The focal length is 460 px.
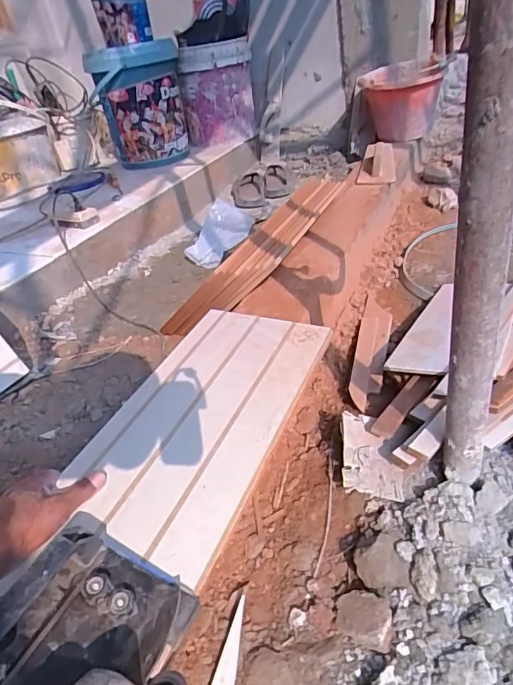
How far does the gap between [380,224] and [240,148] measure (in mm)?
870

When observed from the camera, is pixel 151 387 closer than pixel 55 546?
No

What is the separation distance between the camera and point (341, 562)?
0.533 metres

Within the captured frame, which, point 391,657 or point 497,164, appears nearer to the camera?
point 497,164

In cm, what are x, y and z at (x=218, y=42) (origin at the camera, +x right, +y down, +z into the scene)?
(-13.6, -106.1, 163.7)

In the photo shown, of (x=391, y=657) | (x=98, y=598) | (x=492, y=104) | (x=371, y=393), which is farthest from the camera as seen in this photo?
(x=371, y=393)

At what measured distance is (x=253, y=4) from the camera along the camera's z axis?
1627mm

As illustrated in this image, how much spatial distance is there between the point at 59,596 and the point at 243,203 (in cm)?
138.6

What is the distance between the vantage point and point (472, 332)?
0.422 meters

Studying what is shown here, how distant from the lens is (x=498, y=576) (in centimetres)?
48.6

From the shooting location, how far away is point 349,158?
5.764ft

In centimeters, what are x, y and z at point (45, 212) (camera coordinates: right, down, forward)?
(-64.0, -39.5, 140.8)

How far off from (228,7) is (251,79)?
12.45 inches

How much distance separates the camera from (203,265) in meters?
1.287

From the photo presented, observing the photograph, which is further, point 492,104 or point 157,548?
point 157,548

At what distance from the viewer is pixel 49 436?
762mm

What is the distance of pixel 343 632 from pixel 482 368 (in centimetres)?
29.8

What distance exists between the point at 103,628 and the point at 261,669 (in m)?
0.167

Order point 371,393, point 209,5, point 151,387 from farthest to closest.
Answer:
point 209,5, point 371,393, point 151,387

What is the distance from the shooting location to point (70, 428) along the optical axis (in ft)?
2.529

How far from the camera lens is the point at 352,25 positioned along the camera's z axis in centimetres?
158.3

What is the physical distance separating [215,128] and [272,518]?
63.46 inches

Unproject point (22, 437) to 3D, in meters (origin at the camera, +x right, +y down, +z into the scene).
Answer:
(-0.386, 0.157, 0.762)
